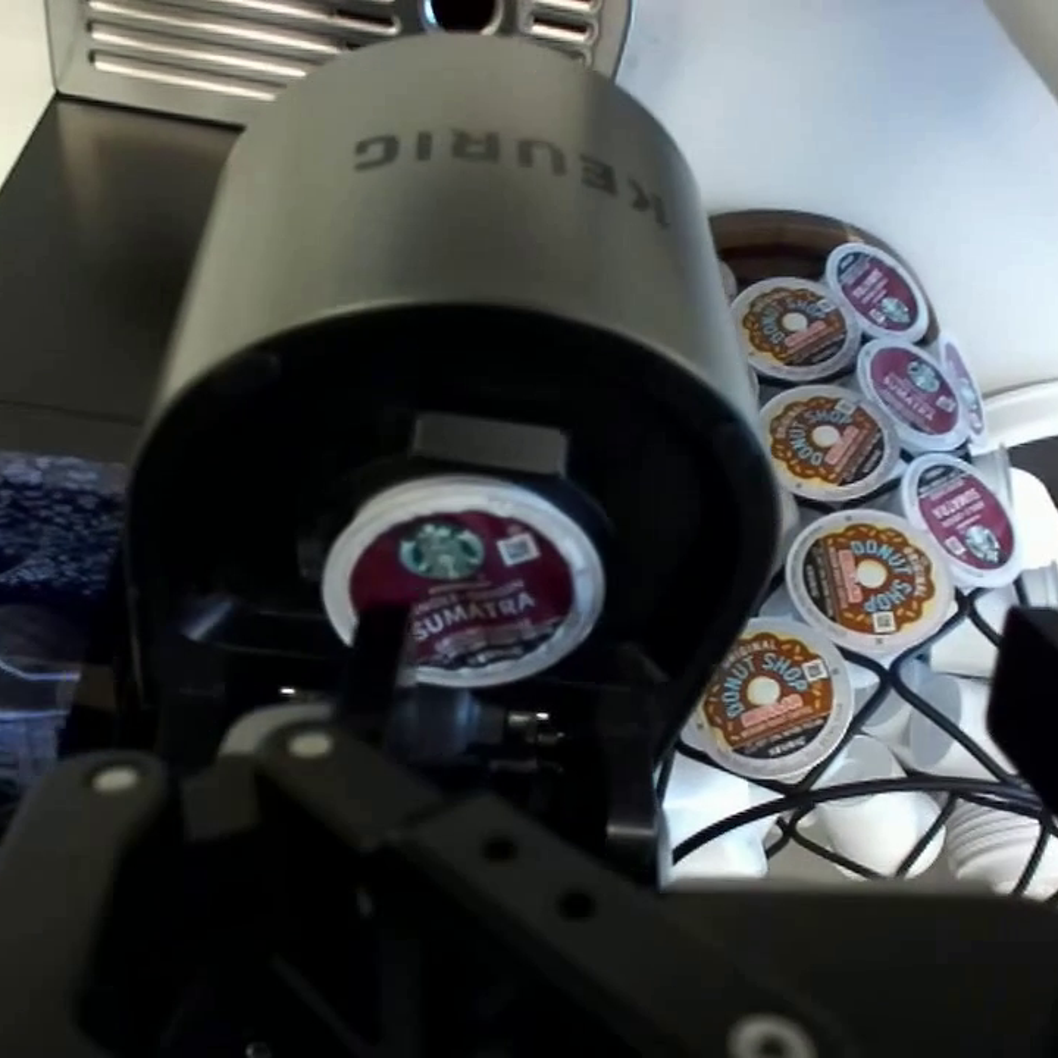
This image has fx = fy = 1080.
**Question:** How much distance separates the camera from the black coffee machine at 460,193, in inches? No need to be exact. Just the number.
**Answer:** 7

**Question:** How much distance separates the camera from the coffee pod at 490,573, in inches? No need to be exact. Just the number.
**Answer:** 7

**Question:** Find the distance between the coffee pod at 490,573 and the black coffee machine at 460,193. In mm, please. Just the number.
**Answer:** 64

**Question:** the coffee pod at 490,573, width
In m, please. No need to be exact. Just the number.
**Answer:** 0.05

